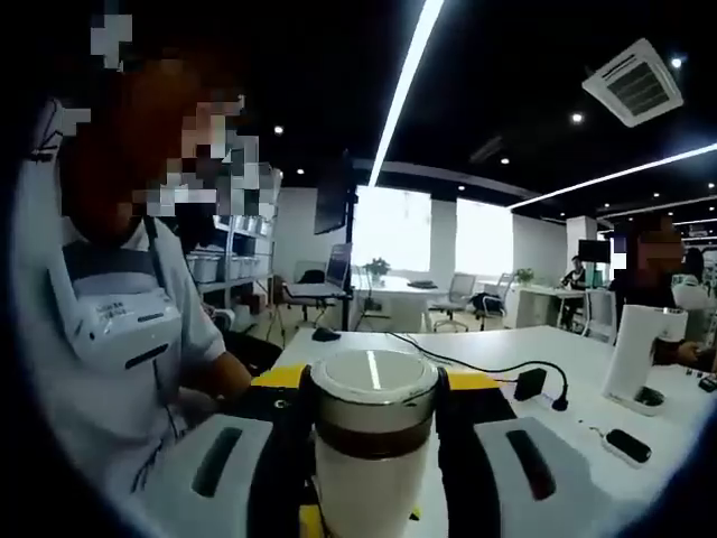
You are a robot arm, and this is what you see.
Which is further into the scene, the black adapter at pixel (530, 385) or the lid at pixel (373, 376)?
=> the black adapter
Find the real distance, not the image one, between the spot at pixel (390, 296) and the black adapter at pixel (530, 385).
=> 2.01 m
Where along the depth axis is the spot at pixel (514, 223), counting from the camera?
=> 5.08 m
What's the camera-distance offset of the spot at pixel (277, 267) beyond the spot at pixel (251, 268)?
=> 1.58 m
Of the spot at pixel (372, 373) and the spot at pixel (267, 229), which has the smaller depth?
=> the spot at pixel (372, 373)
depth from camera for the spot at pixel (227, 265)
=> 2.07 m
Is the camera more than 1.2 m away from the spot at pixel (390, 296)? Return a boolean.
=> true
